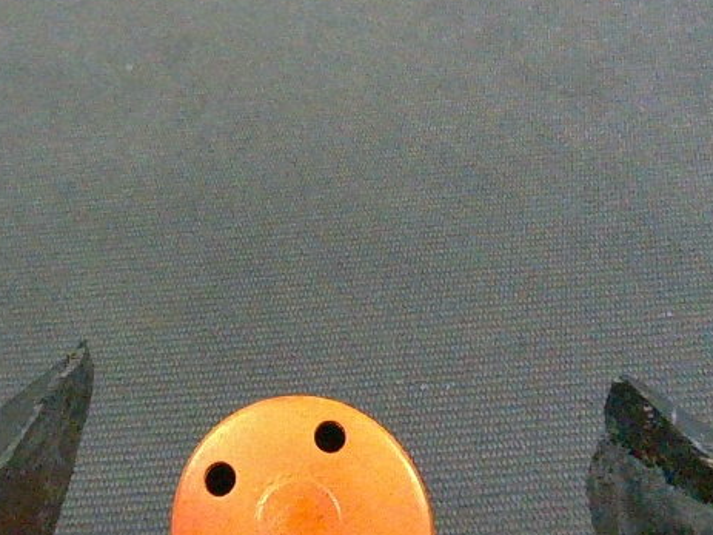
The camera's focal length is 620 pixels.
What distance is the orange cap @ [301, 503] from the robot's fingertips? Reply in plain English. 25 mm, roughly.
